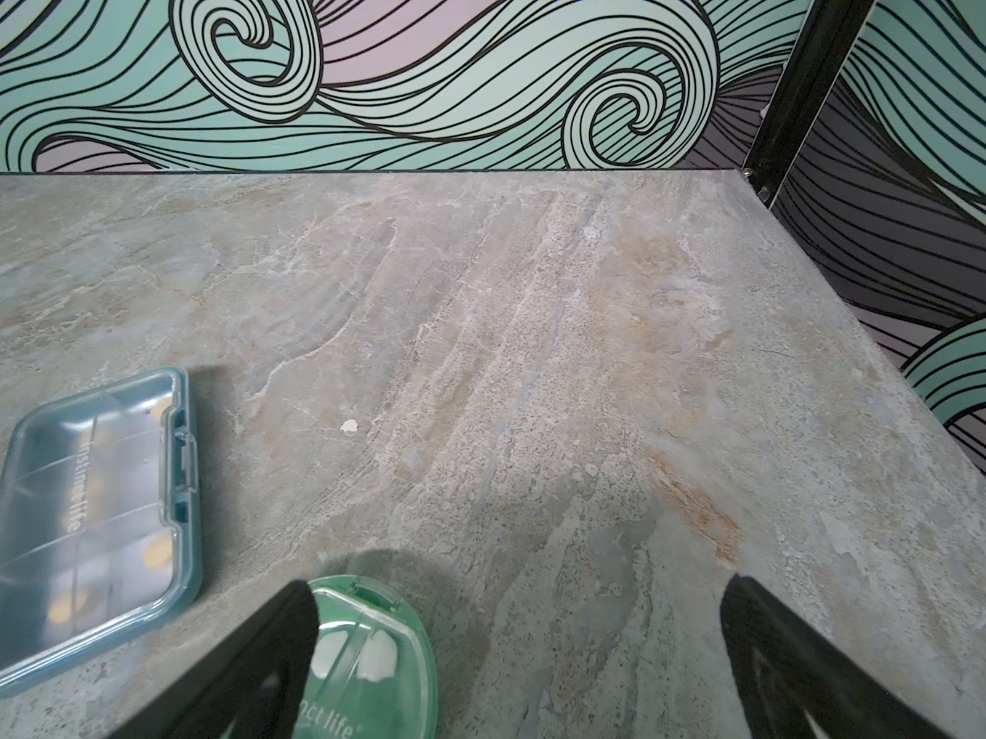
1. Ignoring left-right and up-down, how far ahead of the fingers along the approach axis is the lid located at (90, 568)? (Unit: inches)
2.0 in
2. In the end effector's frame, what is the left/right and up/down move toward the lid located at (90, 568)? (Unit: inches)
left: 6.6 in and down: 2.1 in
